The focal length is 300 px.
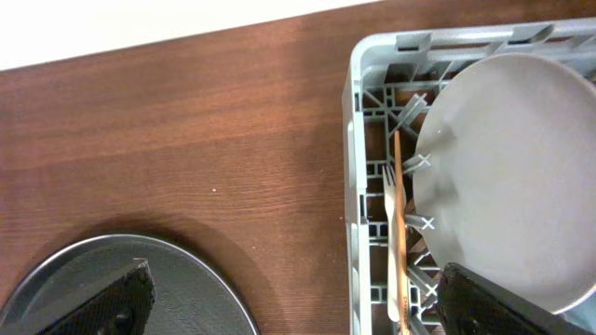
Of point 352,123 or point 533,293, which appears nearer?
point 533,293

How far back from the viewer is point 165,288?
366mm

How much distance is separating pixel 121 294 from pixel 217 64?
0.37 meters

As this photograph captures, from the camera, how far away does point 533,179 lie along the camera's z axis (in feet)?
0.69

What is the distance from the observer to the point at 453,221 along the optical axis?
279 mm

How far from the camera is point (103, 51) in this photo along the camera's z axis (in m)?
0.43

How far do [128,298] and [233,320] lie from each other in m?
0.30

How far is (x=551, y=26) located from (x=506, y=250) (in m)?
0.19

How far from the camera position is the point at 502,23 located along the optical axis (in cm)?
35.9

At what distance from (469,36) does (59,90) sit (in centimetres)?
51.6

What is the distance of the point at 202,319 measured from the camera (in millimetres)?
355

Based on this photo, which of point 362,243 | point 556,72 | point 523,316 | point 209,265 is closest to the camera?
point 523,316

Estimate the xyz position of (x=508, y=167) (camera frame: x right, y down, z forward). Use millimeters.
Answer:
(163, 1, 229)

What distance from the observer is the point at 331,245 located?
351 mm

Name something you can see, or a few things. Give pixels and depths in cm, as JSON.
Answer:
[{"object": "rack", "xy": [358, 140], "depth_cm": 26.0}, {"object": "white fork", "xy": [389, 244], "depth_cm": 31.9}, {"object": "white plate", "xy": [521, 186], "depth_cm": 22.0}]

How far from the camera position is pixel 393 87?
1.125ft

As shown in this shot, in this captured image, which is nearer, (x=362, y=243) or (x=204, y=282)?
(x=362, y=243)

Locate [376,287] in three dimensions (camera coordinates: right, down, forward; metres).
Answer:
(0.087, 0.129, 0.321)
